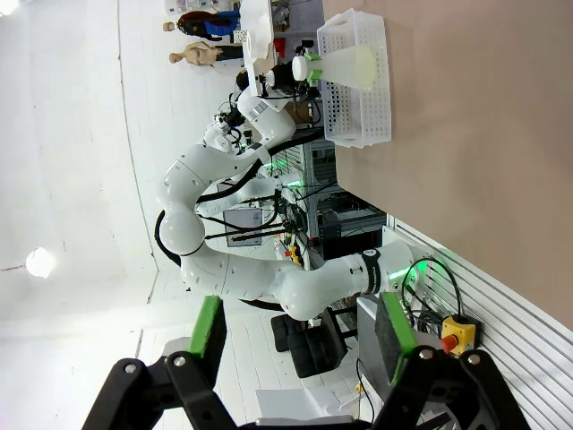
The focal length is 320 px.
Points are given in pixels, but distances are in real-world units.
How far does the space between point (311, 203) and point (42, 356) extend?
3.465 meters

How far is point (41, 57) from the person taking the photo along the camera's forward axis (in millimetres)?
3236

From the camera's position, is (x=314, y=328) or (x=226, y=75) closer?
(x=314, y=328)

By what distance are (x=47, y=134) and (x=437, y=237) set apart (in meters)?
4.891

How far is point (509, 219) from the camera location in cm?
37.3

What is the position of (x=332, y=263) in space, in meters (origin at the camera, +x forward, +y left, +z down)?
(0.845, -0.115, 0.115)

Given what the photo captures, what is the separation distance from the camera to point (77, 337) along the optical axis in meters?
3.080

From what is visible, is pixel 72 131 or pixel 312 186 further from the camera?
pixel 72 131

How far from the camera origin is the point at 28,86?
3.262m

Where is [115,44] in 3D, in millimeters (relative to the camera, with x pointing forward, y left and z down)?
(3620, 2435, -2461)

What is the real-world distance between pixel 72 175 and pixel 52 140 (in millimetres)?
601

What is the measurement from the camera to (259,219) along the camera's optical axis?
2.648 metres

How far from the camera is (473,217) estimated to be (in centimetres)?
44.8

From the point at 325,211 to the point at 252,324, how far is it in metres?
1.758

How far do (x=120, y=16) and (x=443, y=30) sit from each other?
485.0cm

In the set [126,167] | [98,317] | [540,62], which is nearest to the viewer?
[540,62]

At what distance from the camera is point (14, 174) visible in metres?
3.462

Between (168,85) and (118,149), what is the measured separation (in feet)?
3.695

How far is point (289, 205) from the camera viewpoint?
6.999ft

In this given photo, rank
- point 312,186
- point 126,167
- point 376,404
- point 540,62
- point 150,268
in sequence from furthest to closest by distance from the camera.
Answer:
point 150,268, point 126,167, point 312,186, point 376,404, point 540,62

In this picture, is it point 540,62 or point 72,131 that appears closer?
point 540,62

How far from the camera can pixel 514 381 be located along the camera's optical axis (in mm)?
503

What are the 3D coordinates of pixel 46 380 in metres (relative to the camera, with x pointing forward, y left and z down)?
(2.391, 2.525, 1.665)
